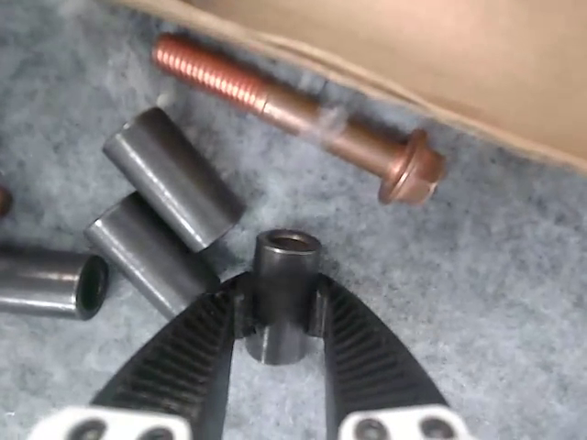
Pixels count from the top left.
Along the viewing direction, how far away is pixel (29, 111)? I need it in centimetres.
The camera is 10.8 centimetres from pixel (29, 111).
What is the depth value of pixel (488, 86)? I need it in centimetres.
I'd say 11.1 centimetres.
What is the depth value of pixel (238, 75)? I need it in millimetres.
Looks like 100 millimetres.
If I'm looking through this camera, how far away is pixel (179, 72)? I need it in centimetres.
10.1 centimetres or so.
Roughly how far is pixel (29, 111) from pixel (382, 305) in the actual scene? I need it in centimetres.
It's about 11.1 centimetres.
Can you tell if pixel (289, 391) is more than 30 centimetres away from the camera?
no
